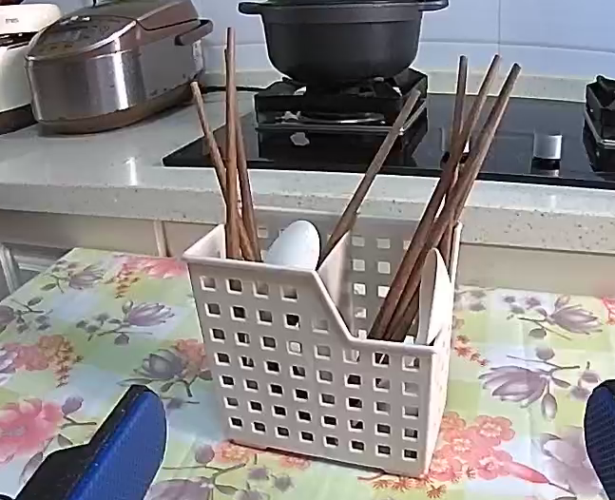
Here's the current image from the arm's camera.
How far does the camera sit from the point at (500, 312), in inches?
About 20.8 in.
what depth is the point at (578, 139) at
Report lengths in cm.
About 70.2 cm.
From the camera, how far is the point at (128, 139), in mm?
About 870 mm.
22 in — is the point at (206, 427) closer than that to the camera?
Yep.
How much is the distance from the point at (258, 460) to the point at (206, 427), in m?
About 0.055 m.
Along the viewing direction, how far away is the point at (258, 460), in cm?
About 38.3 cm.
